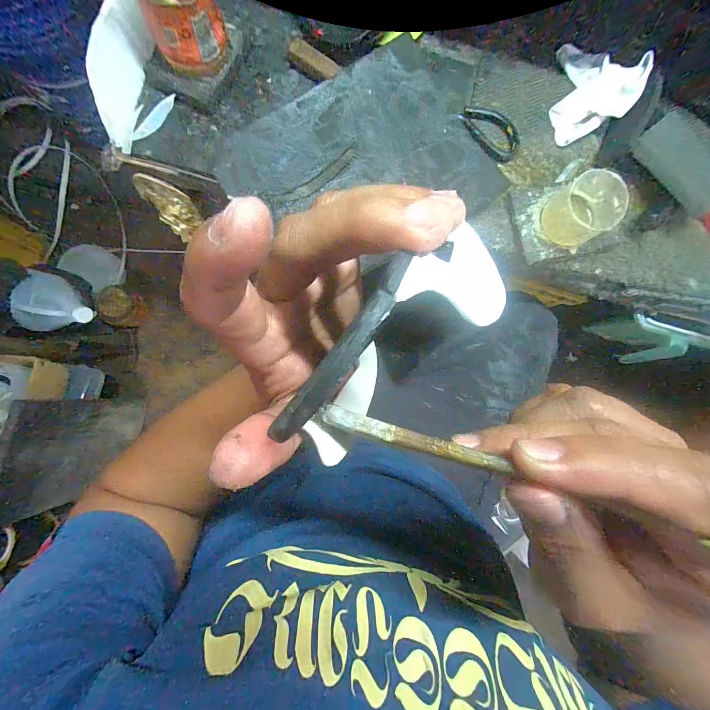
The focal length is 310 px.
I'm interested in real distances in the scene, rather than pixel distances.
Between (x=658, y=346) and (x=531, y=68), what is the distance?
1.439 feet

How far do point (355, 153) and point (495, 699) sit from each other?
18.99 inches

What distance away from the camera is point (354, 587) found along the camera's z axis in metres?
0.178

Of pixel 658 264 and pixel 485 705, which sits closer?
pixel 485 705

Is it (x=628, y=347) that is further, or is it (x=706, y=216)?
(x=628, y=347)

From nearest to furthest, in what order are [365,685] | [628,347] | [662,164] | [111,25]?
1. [365,685]
2. [111,25]
3. [662,164]
4. [628,347]

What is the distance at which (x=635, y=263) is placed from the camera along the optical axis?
392mm

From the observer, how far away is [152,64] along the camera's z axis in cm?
36.7

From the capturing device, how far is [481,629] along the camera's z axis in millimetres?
185

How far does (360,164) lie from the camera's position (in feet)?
1.235

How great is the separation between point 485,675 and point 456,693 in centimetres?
2.0

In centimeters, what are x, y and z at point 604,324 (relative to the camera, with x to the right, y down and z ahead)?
(37.0, -4.6, 45.6)

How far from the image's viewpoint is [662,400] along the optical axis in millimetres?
513

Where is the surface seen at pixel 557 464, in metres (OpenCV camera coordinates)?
(0.059, 0.032, 0.089)

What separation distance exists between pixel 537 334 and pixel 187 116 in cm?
55.5

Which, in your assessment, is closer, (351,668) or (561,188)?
(351,668)

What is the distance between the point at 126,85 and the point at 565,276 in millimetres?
585

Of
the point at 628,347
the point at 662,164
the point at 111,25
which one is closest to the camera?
the point at 111,25

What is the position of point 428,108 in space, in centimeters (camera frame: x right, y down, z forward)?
(9.0, -30.0, 37.5)

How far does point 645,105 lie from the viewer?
0.361 meters

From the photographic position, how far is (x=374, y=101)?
14.70 inches

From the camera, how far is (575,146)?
39.5 centimetres

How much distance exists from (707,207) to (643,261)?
94 mm
